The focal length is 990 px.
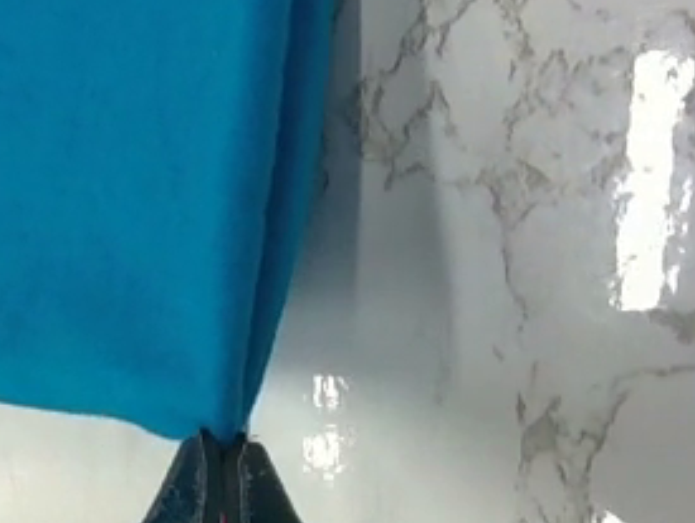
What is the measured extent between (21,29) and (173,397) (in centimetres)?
8.1

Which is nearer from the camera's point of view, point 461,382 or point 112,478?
point 461,382

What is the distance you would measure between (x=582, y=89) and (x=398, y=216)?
0.036 metres

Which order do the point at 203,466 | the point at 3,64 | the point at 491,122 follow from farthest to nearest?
the point at 3,64 → the point at 491,122 → the point at 203,466

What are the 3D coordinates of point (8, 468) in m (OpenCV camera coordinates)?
(-0.088, 0.054, 0.247)

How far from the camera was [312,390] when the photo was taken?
0.588 feet

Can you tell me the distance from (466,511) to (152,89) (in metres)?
0.091

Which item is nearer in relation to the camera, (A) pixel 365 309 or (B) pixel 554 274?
(B) pixel 554 274

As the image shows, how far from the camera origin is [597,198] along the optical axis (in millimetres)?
143

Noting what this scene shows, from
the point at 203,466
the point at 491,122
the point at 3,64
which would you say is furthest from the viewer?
the point at 3,64

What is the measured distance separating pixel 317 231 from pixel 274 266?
0.49 inches

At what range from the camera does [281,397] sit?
0.185 metres

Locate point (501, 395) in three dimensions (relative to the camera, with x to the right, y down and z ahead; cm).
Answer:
(2.4, 2.1, 15.6)

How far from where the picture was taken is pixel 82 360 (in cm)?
20.0

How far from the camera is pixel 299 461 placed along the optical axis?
184mm

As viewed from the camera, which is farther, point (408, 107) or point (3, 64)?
point (3, 64)

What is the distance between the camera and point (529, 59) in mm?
146

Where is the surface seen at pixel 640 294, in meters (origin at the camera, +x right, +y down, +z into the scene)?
(0.040, 0.005, 0.141)

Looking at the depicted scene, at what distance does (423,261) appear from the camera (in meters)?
0.161

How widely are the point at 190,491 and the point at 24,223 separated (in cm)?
10.8

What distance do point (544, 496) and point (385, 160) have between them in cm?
5.9

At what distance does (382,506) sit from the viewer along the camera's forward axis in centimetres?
17.3

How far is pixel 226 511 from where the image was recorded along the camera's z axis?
11.1cm
